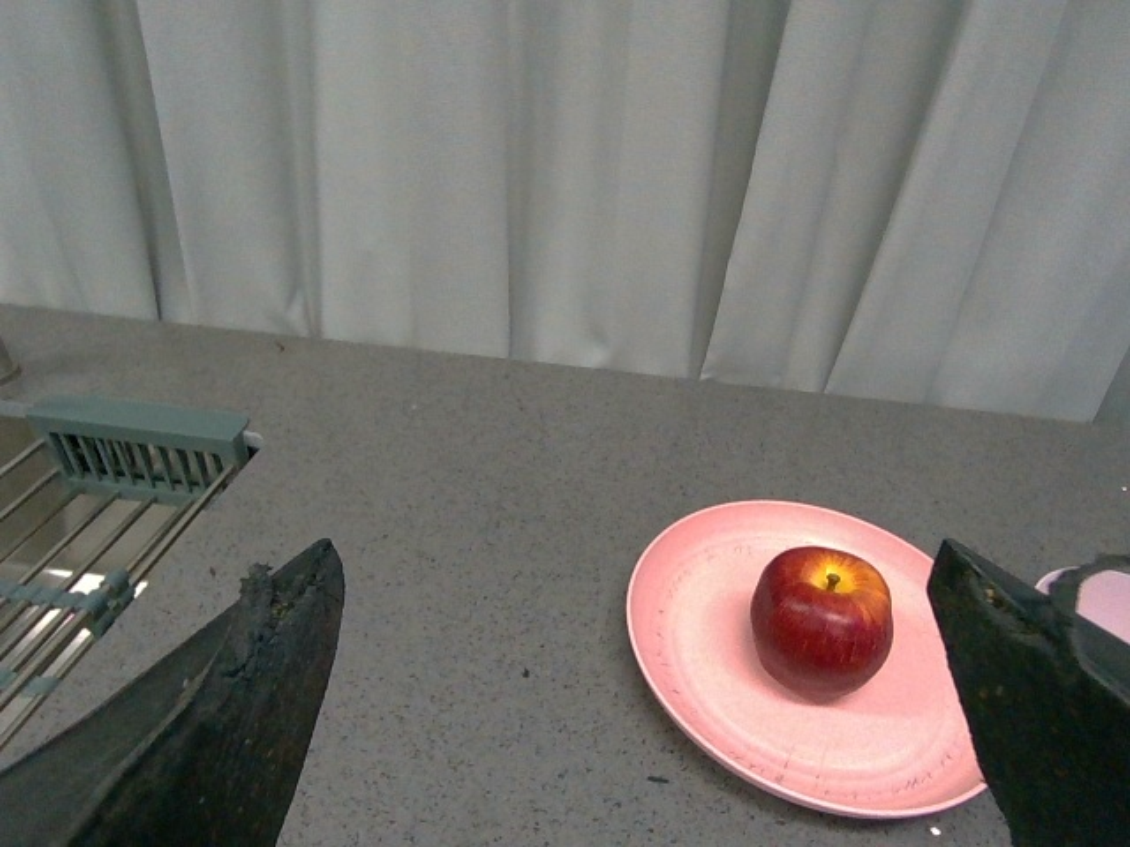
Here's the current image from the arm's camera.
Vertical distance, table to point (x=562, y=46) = 30 centimetres
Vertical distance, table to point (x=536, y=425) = 0 centimetres
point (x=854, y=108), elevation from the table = 27 centimetres
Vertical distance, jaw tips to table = 28 centimetres
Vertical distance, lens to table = 35 centimetres
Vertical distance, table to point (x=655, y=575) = 2 centimetres
